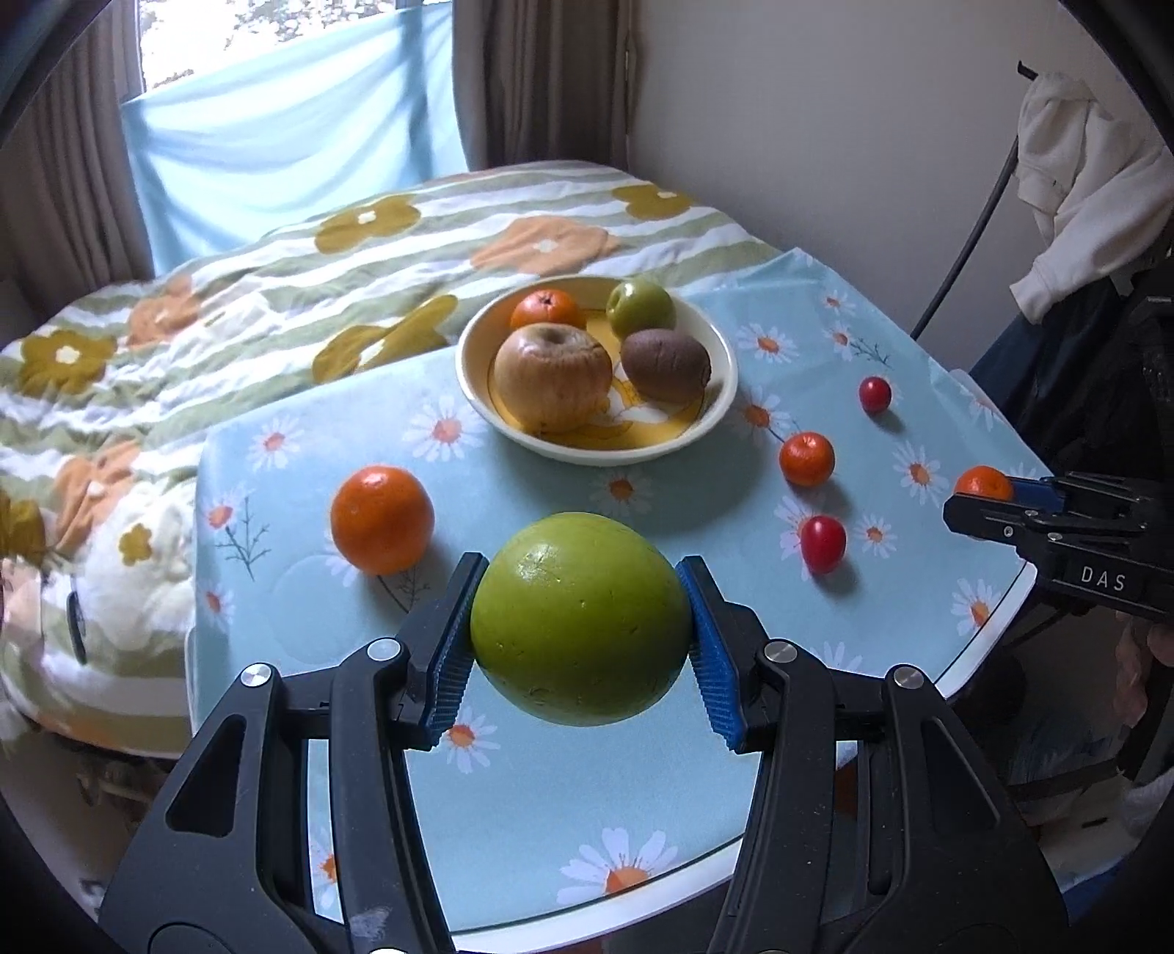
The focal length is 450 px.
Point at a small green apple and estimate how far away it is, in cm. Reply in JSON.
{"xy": [640, 307], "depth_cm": 32.6}
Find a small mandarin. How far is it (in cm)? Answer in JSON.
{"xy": [547, 309], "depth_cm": 31.7}
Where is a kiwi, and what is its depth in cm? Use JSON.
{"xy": [666, 365], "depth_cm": 29.9}
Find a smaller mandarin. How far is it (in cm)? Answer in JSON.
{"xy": [806, 459], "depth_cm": 27.2}
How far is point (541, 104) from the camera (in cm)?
115.5
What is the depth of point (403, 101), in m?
1.047
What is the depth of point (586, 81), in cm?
112.9
